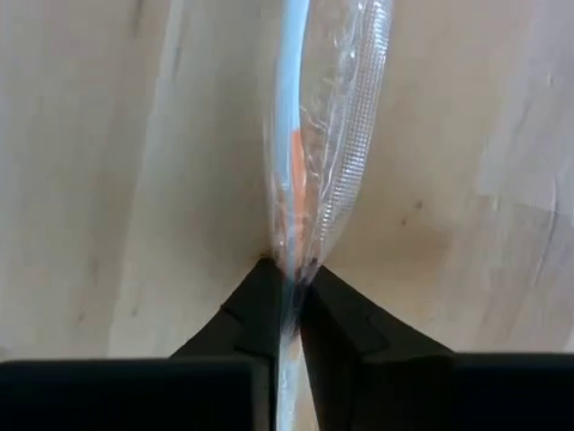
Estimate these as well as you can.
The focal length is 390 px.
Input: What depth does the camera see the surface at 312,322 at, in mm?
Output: 86 mm
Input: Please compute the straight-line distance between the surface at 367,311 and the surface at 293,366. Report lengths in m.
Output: 0.049 m
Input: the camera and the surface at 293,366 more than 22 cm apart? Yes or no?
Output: No
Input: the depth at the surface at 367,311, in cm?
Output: 7.5 cm
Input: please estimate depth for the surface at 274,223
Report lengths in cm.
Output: 10.8 cm
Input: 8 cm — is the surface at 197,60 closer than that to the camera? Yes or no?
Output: No
